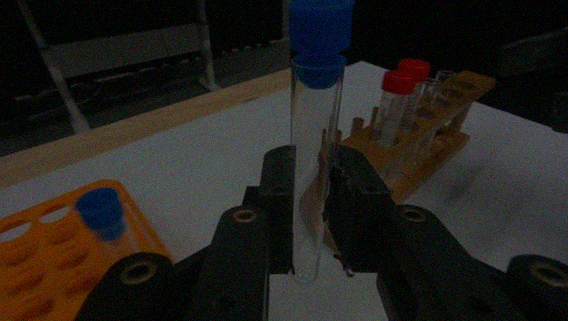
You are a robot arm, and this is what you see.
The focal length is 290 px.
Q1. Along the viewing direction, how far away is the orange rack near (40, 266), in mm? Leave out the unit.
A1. 166

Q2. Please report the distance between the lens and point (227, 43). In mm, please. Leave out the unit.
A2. 2260

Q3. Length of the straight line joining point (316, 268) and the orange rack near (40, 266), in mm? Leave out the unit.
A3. 165

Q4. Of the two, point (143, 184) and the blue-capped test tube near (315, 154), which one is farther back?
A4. point (143, 184)

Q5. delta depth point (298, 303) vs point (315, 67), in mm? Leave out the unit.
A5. 141

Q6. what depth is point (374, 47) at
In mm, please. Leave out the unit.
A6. 1087

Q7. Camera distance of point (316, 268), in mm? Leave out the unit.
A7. 105

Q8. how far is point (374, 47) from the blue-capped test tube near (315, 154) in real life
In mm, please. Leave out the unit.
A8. 1146

